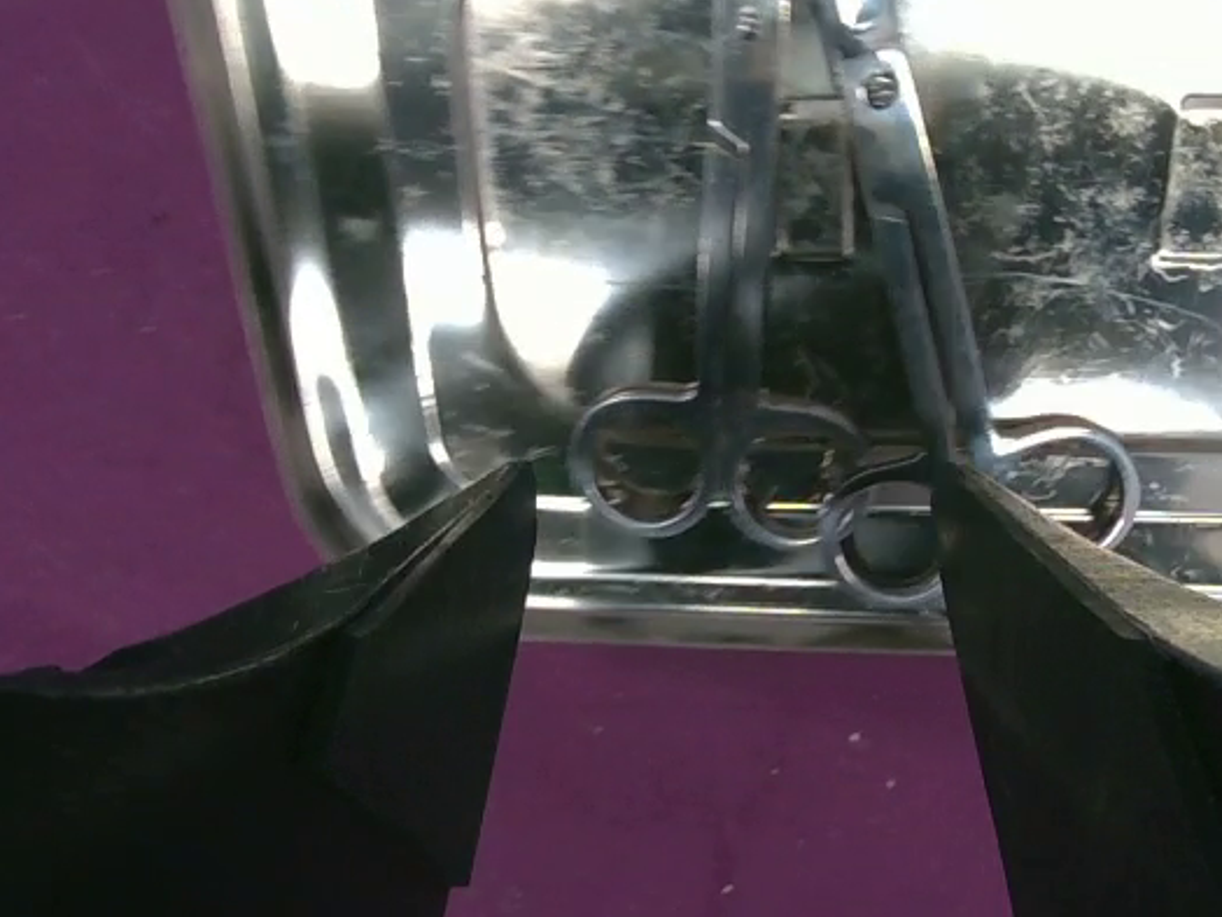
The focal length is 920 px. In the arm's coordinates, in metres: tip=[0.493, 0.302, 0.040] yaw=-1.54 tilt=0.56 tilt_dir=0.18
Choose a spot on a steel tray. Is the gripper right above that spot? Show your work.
Steel tray: at (1181, 10)
Going straight down, the gripper lands at: (738, 460)
Gap right in the picture ≈ 0.063 m
Gap up in the picture ≈ 0.072 m
Picture right, in the arm's axes = (cos(yaw), sin(yaw)) = (cos(-1.54), sin(-1.54)) = (0.031, -1.000)
Picture up, in the arm's axes = (-sin(yaw), cos(yaw)) = (1.000, 0.031)
Move = gap right × picture right + gap up × picture up = 0.063 × (0.031, -1.000) + 0.072 × (1.000, 0.031) = (0.074, -0.061) m
Goal = tip + move = (0.493, 0.302) + (0.074, -0.061) = (0.567, 0.241) m
Distance to move = √(0.074² + (-0.061)²) = 0.096 m
Lined up (within 0.02 m)? 0.096 ≥ 0.02, so no
